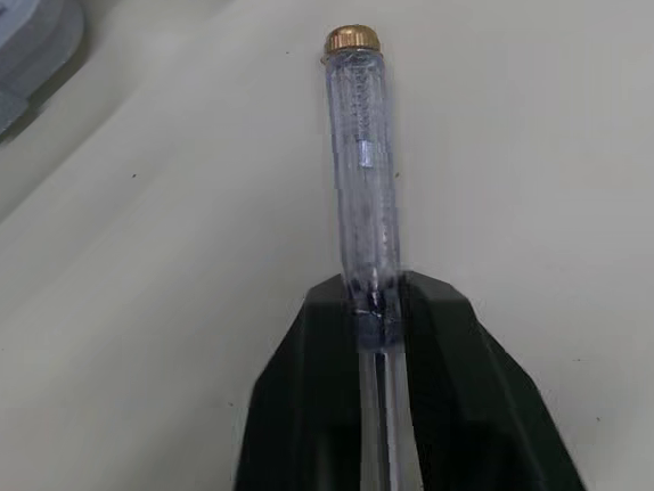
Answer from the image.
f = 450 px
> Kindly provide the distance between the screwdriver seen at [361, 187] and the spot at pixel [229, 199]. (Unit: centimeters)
3.1 centimeters
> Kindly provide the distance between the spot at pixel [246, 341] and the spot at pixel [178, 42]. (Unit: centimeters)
7.2 centimeters
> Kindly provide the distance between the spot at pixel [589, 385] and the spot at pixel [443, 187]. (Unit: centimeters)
5.4 centimeters
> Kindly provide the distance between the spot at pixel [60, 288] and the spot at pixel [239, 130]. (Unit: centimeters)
5.5 centimeters
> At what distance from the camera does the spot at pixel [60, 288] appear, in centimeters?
10.4 centimeters
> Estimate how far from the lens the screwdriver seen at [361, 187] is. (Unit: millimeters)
98 millimeters
